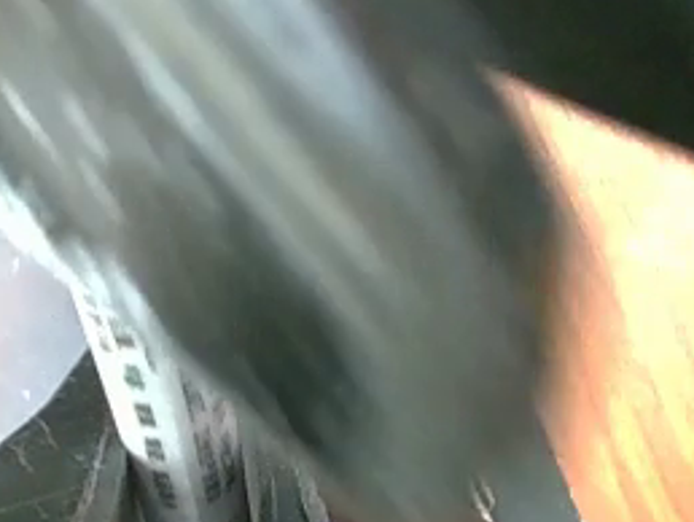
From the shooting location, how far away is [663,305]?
33.0 centimetres

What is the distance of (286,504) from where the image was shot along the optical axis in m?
0.086

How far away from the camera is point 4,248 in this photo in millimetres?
421

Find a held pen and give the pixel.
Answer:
(168, 407)

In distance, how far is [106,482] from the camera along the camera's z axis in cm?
8.6

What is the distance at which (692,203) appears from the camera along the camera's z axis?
318mm

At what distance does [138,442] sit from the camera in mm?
92

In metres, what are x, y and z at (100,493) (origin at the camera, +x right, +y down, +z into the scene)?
(-0.020, 0.018, 0.083)

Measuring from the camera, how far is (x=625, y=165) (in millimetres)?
323

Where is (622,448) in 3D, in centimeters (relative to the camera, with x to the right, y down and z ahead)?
(8.5, 5.8, 34.7)

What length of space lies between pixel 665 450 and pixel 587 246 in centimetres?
6.8

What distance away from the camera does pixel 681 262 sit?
32.4 centimetres
